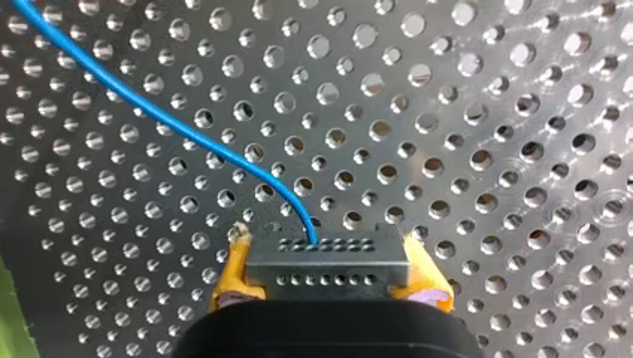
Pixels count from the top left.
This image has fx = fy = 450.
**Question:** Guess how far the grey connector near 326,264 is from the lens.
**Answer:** 11 cm

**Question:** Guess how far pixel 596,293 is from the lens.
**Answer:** 20 cm

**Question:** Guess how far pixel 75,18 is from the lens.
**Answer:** 21 cm

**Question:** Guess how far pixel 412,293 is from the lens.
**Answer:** 11 cm

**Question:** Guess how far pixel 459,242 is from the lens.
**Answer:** 21 cm

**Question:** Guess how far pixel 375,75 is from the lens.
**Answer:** 19 cm

